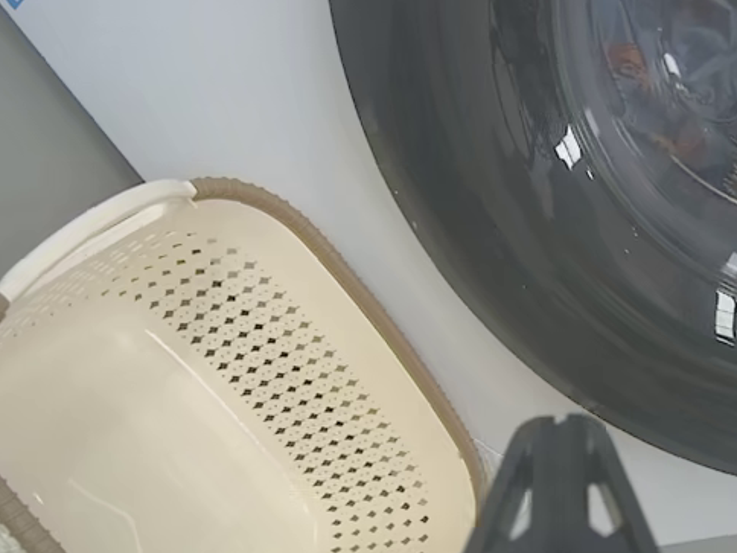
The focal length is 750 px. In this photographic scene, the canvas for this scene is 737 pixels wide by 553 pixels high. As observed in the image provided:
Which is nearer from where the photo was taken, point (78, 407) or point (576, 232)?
point (576, 232)

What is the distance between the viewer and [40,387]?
1.585 ft

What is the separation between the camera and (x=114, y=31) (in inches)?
18.78

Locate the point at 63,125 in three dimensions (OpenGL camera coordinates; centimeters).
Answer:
(-18.5, 9.4, -53.8)

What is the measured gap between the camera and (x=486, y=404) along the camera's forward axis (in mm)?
502

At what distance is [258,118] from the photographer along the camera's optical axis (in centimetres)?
46.0

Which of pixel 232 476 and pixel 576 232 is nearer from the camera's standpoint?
pixel 576 232

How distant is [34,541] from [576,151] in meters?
0.27

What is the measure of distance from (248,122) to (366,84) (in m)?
0.12

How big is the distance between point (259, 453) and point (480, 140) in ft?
1.00

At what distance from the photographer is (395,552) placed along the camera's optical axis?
0.51m

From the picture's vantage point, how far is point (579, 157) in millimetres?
356

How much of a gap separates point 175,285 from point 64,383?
0.269 ft

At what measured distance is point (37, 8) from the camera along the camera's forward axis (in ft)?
1.63

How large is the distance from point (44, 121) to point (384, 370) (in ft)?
0.85

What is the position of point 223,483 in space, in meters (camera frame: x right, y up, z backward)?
(-0.092, -0.139, -0.533)

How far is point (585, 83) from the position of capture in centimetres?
36.6

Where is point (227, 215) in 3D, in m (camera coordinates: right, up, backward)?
(-0.074, 0.033, -0.451)

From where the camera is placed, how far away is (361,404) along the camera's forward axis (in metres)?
0.52

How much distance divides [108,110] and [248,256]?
0.423ft

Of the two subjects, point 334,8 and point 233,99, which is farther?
point 233,99
